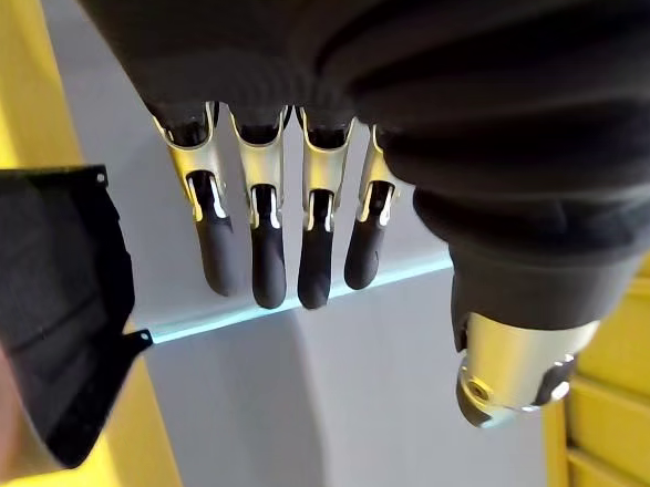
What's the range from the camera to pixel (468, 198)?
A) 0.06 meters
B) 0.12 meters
A
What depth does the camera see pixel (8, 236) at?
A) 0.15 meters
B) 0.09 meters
A
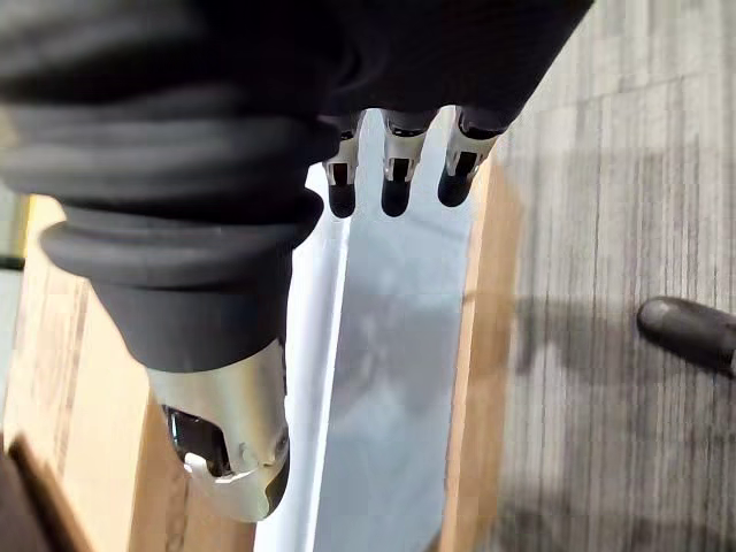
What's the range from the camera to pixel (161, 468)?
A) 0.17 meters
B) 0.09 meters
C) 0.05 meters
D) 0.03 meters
A
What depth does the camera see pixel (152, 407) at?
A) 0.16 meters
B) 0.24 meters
A
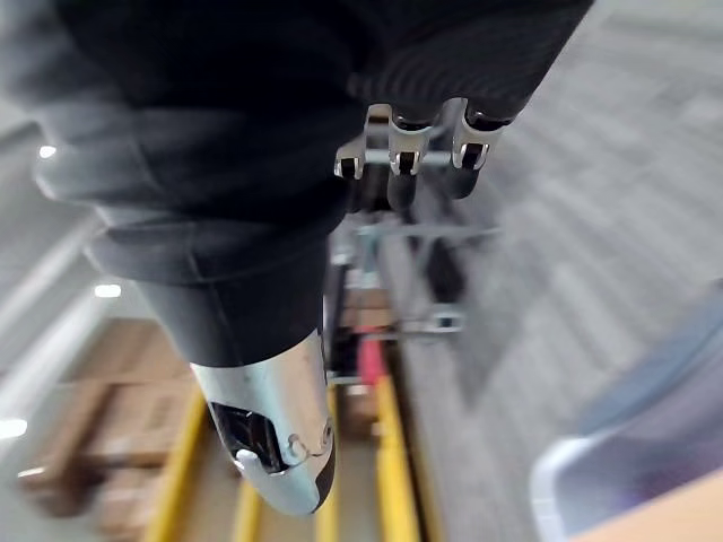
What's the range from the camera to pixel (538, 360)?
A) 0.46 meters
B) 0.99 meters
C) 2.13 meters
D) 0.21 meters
B
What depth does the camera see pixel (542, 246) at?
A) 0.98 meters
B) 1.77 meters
A
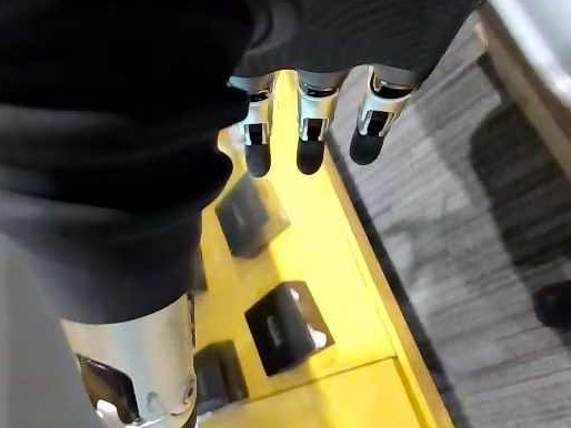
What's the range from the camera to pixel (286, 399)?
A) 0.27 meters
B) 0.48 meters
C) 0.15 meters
B
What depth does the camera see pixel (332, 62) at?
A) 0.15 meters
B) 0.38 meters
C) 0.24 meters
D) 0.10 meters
D
